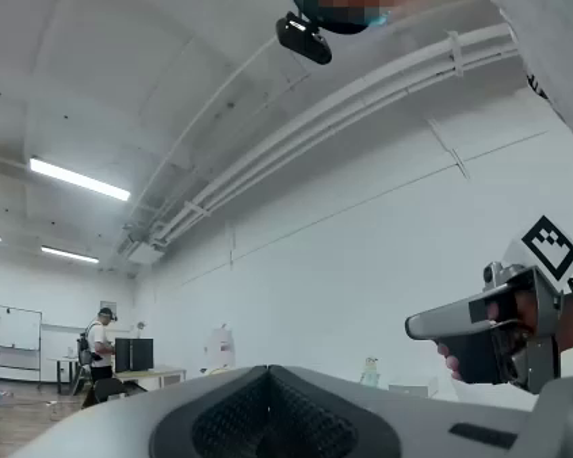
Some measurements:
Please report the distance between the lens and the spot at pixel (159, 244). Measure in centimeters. 306.5 cm
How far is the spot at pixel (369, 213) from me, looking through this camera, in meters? 1.684 m
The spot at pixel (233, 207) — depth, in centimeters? 283.5 cm
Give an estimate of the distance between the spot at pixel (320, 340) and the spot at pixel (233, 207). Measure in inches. 81.3 in
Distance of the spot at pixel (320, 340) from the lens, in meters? 1.516 m
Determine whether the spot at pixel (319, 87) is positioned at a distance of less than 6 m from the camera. Yes
